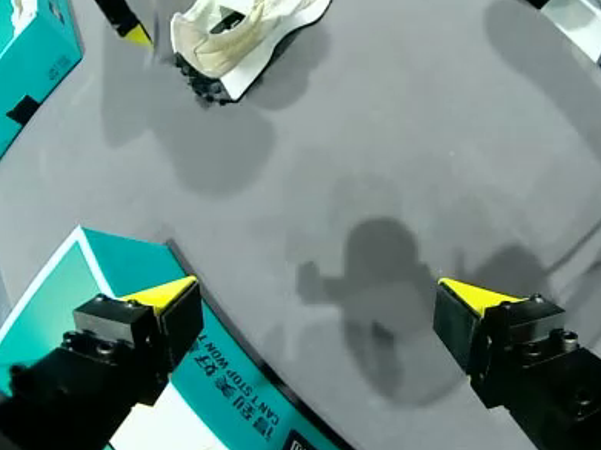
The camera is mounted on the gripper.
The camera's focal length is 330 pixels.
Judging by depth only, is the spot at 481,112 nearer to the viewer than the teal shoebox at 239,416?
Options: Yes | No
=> No
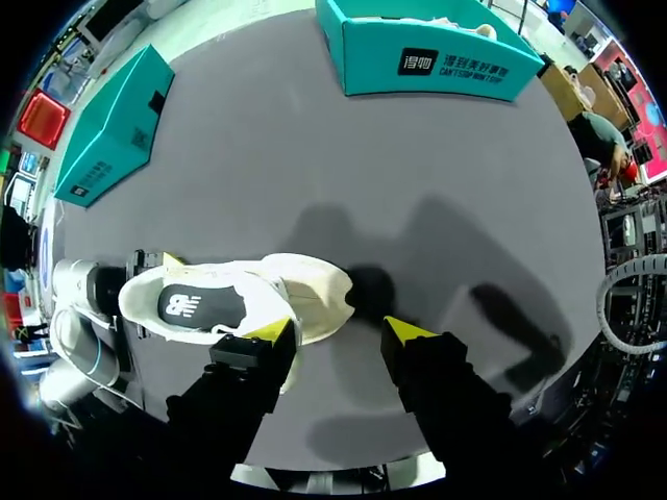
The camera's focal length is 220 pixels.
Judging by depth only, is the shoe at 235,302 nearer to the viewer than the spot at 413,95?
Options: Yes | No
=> Yes
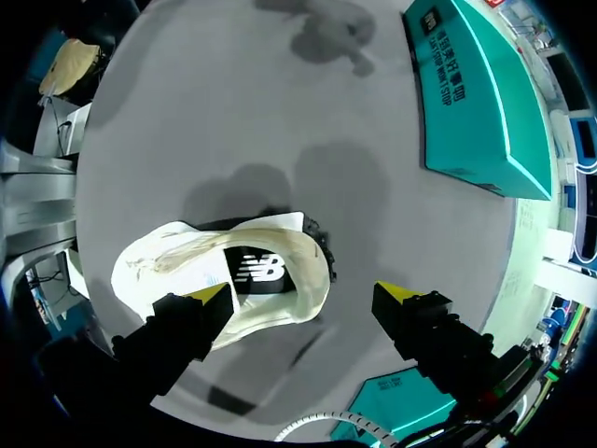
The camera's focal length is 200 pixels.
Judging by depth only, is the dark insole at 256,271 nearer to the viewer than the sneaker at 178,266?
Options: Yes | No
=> No
